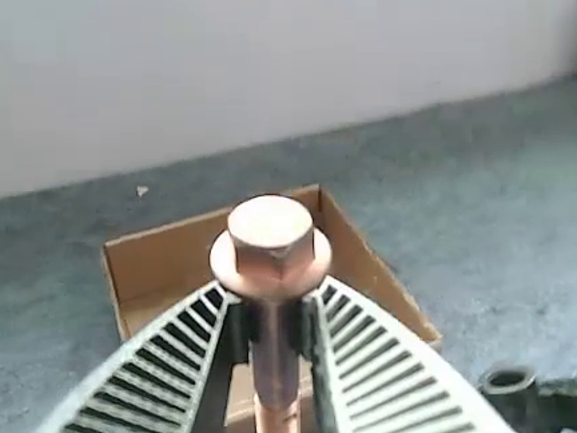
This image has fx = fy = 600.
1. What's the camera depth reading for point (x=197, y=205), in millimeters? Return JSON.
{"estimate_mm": 489}
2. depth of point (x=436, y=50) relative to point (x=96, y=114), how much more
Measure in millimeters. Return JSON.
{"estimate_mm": 76}
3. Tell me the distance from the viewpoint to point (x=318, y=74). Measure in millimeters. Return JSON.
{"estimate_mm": 531}
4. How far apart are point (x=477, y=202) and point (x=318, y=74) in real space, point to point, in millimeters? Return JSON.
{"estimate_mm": 177}
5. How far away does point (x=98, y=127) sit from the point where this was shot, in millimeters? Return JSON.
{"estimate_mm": 491}
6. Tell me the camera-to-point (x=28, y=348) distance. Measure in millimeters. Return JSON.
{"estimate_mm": 381}
